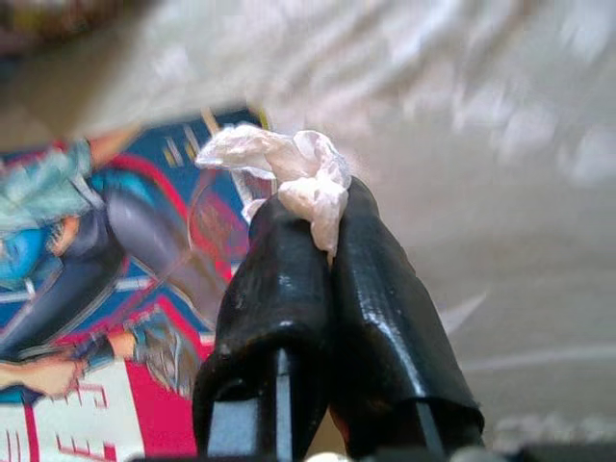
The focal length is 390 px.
does the surface at <590, 388> sit further than 19cm away from the lens -> no
The surface at <303, 193> — depth? Answer in cm. Roughly is fine. Reply in plain English. -> The surface at <303, 193> is at a depth of 7cm.
What's farther from the viewpoint: the surface at <171, 208> or the surface at <27, 39>? Reply in plain English. -> Of the surface at <171, 208> and the surface at <27, 39>, the one sitting further away is the surface at <27, 39>.
the surface at <579, 425> further than 7.8cm from cam -> yes
please estimate depth for the surface at <23, 430>
Answer in cm. Roughly is fine. Reply in plain English. -> Along the camera's viewing axis, the surface at <23, 430> is 14cm out.
The surface at <579, 425> to the surface at <303, 193>, how far? Answer in cm. Roughly is fine. Reply in plain English. -> The 3D distance between the surface at <579, 425> and the surface at <303, 193> comes to 13cm.
How far from the surface at <590, 388> is the surface at <23, 430>? Answer in cm. Roughly is fine. Reply in plain English. -> The direct distance between the surface at <23, 430> and the surface at <590, 388> works out to 20cm.
From the camera, how far is the surface at <36, 367>? Answer in cm. Roughly is fine. Reply in plain English. -> In this image, the depth of the surface at <36, 367> is roughly 15cm.
